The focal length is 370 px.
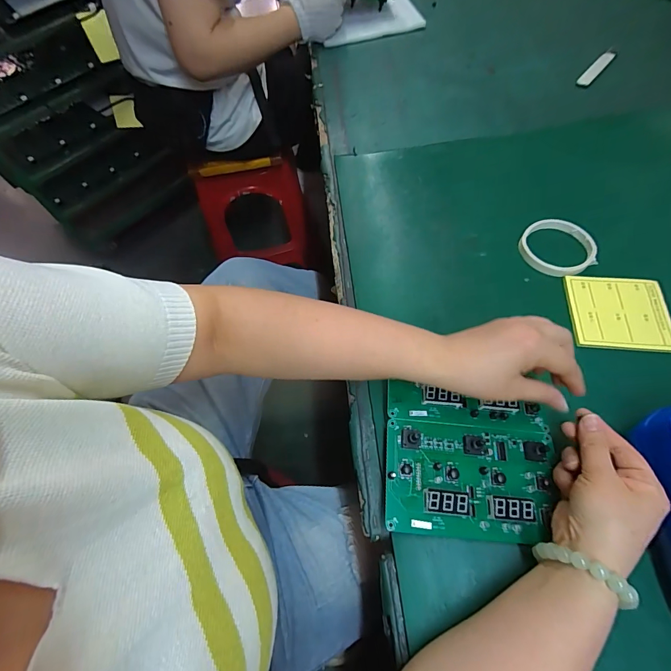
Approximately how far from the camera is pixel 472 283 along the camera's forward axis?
1.585 ft

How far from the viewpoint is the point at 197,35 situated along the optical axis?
25.55 inches

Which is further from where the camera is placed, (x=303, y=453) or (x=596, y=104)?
(x=303, y=453)

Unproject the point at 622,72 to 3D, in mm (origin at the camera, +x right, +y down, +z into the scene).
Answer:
(521, -476, 669)

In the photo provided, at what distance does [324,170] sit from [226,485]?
495 mm

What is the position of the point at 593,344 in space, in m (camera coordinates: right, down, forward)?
(0.297, 0.010, 0.423)

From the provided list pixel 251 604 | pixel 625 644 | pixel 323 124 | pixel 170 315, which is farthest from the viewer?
pixel 323 124

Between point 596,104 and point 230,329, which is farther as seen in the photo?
point 596,104

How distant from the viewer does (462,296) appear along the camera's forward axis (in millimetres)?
476

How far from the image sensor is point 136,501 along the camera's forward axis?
21.3cm

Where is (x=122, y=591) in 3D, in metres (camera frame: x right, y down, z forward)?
(-0.107, 0.129, 0.185)

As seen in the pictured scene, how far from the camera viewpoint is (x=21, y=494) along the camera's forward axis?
0.16m

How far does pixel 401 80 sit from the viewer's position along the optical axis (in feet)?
2.27

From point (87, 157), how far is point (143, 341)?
1.31 metres

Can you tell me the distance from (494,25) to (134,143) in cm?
110.4

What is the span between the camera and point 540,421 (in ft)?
1.25

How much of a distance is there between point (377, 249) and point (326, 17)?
22.77 inches

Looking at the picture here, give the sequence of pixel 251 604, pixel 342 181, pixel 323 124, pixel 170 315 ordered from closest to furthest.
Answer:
pixel 251 604, pixel 170 315, pixel 342 181, pixel 323 124

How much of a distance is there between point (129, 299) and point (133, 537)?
14.8cm

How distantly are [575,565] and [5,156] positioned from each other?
1559mm

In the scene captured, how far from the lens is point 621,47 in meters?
0.70

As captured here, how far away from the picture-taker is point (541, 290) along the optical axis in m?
0.47

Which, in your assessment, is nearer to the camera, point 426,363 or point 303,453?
point 426,363
